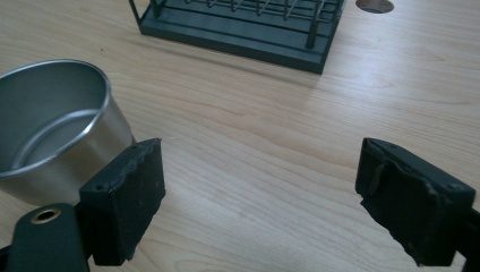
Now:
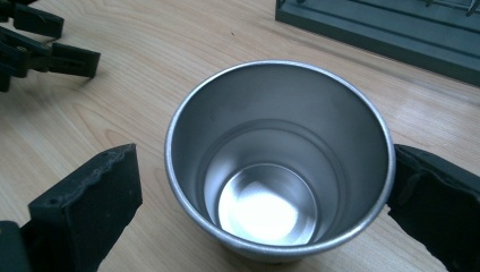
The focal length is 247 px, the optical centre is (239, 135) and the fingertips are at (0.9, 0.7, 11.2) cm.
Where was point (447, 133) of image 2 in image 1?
[258, 103]
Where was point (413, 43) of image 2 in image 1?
[248, 42]
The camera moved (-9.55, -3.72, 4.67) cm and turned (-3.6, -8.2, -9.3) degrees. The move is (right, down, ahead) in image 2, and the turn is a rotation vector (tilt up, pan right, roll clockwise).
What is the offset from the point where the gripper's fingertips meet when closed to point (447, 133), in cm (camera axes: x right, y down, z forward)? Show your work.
In image 1: (258, 103)
Lens distortion: small
Without the rotation = (258, 103) rotated by (3.6, 8.2, 9.3) degrees = (301, 93)
Disparity in x = 301 - 447 = -146 px
Pixels from centre = 301 - 239 = 62 px
Depth = (focal length · move right - pixels from centre · move ahead) / disparity = (247 · (-9.55) - 62 · 4.67) / (-146) = (-2358.85 - 289.54) / (-146) = -2648.39 / (-146) = 18.1 cm
Right of the camera ≈ 15.4 cm
Down from the camera ≈ -0.2 cm
Offset = (right, down, depth) - fingertips = (15.4, -0.2, 18.1) - (0.9, 0.7, 11.2) = (14.5, -0.9, 6.9) cm
Between the fingers? no
